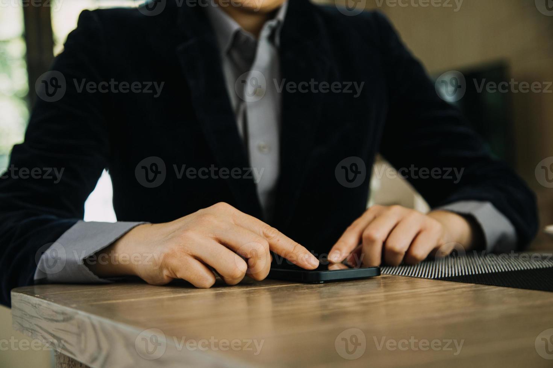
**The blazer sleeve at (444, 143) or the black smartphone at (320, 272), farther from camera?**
the blazer sleeve

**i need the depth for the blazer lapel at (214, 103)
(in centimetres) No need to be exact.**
95 cm

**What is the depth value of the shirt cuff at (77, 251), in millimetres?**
663 mm

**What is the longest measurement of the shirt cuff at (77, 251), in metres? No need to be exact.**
0.10 m

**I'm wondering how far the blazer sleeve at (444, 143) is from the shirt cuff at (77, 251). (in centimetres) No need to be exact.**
61 cm

